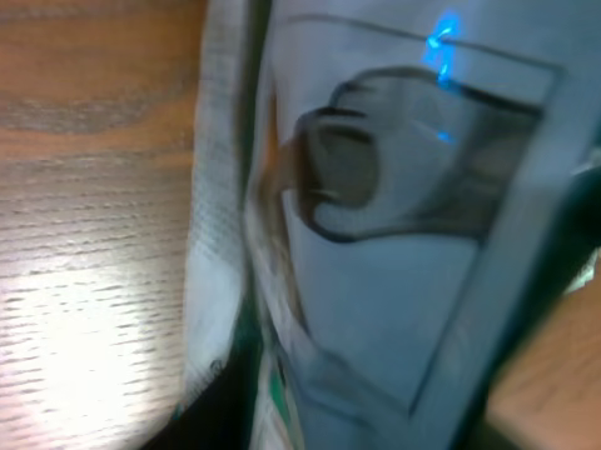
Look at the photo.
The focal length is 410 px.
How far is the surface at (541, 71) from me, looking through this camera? Approximately 0.199m
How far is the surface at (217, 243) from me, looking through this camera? Approximately 0.175m
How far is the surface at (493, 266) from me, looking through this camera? Approximately 0.218m
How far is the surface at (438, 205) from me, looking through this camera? Approximately 0.200m
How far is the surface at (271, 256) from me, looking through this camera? Approximately 0.173m
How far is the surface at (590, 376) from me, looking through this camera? Approximately 0.273m
